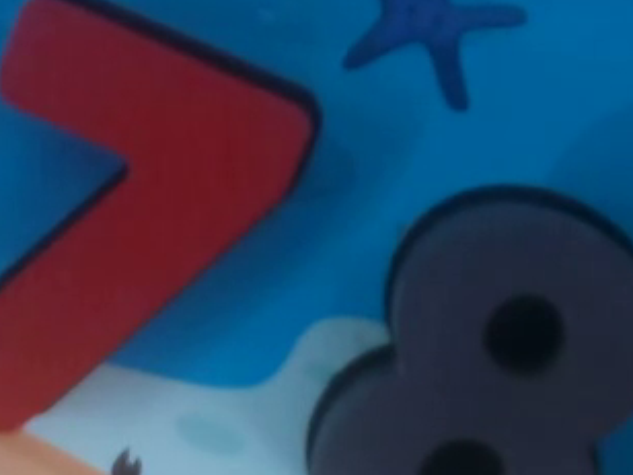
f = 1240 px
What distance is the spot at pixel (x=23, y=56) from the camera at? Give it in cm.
11 cm
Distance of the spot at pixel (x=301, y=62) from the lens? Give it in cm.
11 cm
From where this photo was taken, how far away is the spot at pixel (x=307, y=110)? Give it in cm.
11 cm
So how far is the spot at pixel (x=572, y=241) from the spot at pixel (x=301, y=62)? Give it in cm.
3 cm
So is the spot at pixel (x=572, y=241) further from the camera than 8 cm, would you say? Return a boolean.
true
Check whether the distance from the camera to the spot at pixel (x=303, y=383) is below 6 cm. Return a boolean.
false
